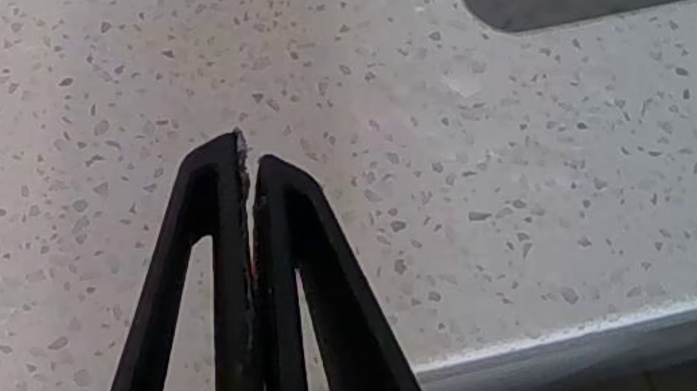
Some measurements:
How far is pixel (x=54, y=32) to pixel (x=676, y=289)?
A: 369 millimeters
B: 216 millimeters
B
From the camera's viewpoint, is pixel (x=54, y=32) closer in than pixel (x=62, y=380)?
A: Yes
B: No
B
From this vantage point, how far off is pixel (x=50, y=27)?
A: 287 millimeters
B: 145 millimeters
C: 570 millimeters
A
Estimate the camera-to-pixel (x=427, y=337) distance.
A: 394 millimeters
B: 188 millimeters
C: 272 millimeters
C
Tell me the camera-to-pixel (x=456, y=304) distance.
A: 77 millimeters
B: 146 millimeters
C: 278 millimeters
C
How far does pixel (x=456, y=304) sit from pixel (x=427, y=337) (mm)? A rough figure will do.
15 millimeters
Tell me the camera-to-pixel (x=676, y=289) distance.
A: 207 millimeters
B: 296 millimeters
B
